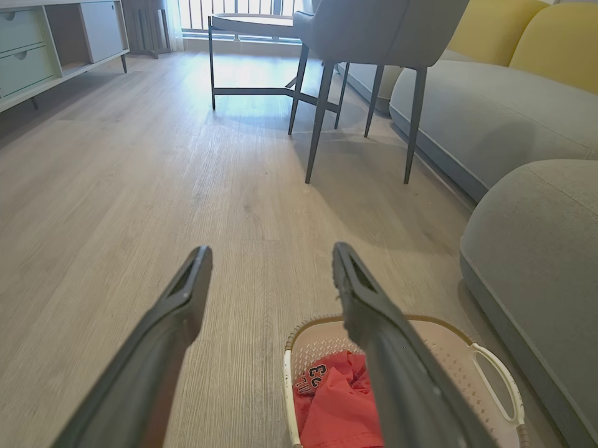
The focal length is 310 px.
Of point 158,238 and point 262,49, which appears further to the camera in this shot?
point 262,49

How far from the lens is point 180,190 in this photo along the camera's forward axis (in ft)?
3.378

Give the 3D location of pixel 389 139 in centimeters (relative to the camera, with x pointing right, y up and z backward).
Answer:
(45.0, 42.8, -153.6)

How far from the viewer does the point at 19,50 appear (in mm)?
1172

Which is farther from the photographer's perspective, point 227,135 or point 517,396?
point 227,135

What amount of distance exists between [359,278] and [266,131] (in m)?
1.508

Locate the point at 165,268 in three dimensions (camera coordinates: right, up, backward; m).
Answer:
(-0.337, -0.111, -0.746)

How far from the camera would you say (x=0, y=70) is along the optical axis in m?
1.095

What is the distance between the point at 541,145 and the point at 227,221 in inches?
35.30

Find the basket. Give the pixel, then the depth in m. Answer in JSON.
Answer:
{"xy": [462, 354], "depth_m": 0.488}

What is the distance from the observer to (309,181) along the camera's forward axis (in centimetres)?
114.1

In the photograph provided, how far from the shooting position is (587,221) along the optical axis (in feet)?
1.536

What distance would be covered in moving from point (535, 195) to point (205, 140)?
1232 mm

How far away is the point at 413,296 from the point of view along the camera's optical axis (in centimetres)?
74.7

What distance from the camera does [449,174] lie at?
3.924 ft

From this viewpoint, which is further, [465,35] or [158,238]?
[465,35]

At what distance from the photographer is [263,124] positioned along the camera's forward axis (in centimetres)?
157.3

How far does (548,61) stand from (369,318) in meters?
2.036
